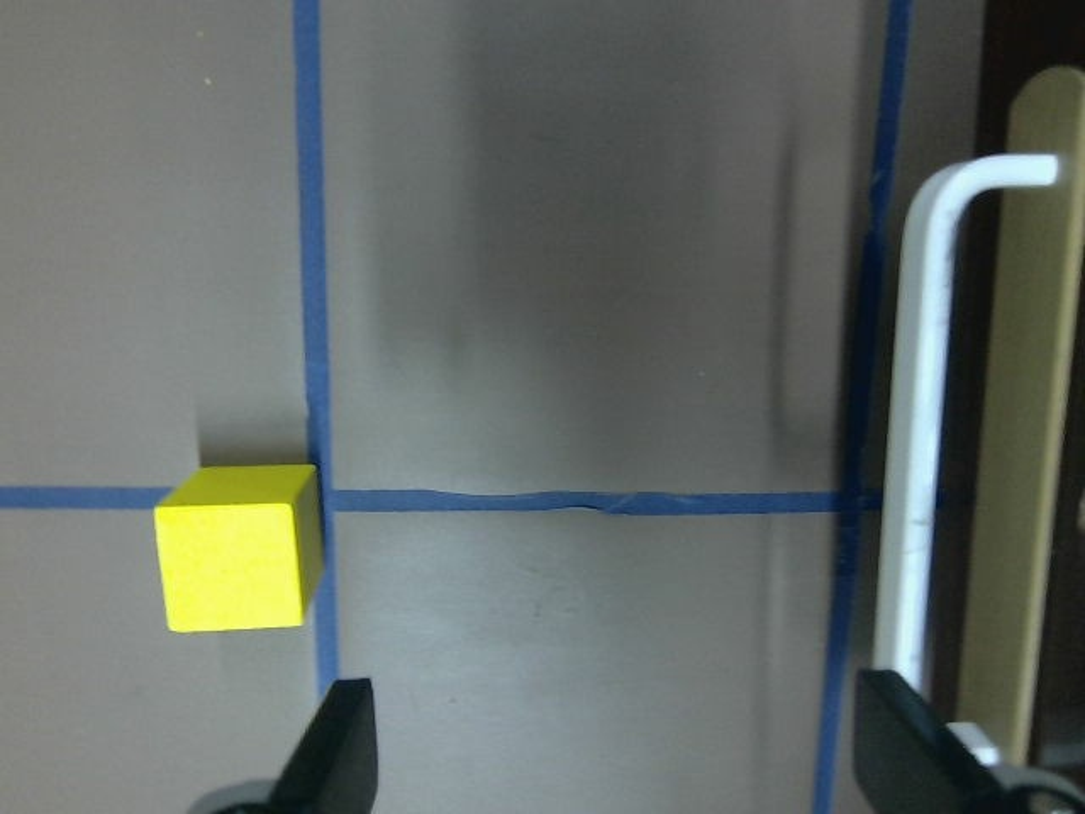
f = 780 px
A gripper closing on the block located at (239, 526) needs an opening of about 2.5 inches.
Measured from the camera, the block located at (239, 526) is 11.7 inches away.
